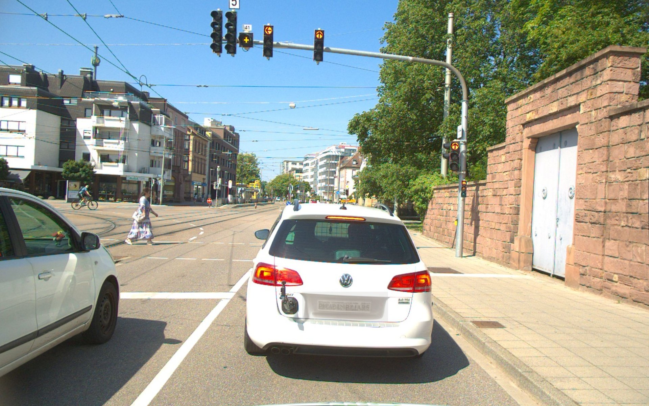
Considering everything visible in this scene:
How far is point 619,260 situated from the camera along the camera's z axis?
8524 millimetres

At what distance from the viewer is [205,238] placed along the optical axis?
1947 cm

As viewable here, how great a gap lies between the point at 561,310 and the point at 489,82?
1846cm

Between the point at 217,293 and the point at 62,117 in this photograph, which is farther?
the point at 62,117

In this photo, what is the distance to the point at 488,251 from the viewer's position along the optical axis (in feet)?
48.8

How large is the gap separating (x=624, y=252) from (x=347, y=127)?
21623 millimetres

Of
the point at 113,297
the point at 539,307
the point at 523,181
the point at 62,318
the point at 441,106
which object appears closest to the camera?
the point at 62,318

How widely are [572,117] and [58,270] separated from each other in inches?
365

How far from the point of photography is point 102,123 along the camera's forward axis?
6897cm

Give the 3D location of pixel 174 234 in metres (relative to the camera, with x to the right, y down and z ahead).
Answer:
(-6.01, 1.28, 21.06)

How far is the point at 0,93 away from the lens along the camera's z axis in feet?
211

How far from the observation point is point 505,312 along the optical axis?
714 centimetres

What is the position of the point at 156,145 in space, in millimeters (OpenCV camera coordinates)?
(-24076, -7151, 75904)

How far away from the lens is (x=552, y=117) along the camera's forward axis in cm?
1124

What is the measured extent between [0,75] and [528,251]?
238 ft

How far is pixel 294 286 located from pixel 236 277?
5425 millimetres

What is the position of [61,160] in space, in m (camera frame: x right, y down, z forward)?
(-34.70, -4.83, 70.50)

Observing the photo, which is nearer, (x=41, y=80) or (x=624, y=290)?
(x=624, y=290)

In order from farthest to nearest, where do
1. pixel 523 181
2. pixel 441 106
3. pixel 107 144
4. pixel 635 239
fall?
1. pixel 107 144
2. pixel 441 106
3. pixel 523 181
4. pixel 635 239

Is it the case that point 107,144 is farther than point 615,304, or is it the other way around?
point 107,144

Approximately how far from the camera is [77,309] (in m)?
4.77

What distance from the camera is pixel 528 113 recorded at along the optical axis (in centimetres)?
1240

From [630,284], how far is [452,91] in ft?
70.3
